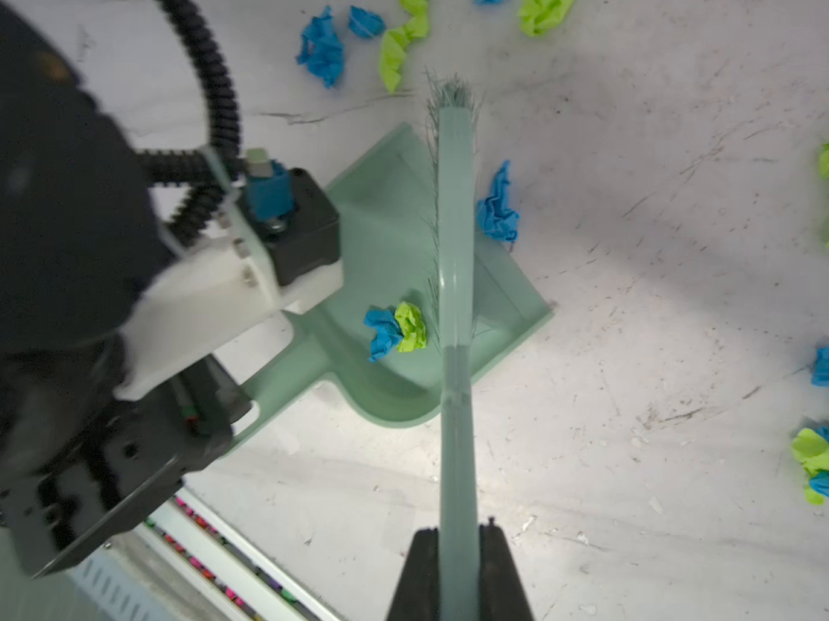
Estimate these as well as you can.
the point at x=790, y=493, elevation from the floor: 0.0 centimetres
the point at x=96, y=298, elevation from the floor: 20.0 centimetres
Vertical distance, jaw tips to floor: 16.7 centimetres
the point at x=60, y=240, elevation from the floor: 20.4 centimetres
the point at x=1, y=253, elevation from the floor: 21.2 centimetres
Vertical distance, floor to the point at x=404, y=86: 0.0 centimetres
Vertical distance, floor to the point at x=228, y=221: 13.4 centimetres
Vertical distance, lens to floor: 25.8 centimetres
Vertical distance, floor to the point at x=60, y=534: 15.7 centimetres
